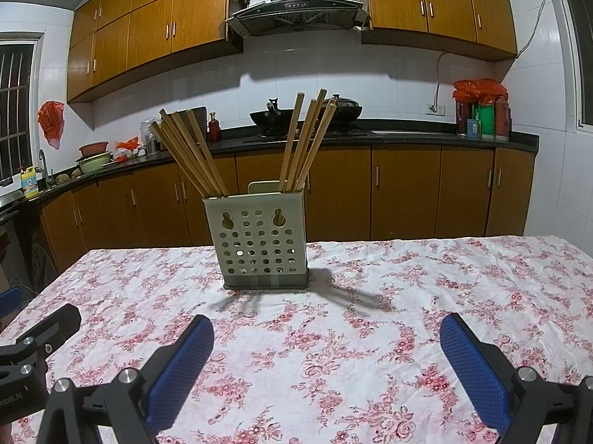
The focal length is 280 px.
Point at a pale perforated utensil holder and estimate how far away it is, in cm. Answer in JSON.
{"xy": [258, 229], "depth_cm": 35.5}
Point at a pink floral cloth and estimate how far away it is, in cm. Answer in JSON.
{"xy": [328, 407], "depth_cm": 21.6}
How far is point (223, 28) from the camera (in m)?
1.271
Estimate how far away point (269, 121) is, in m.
1.535
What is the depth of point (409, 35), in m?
1.392
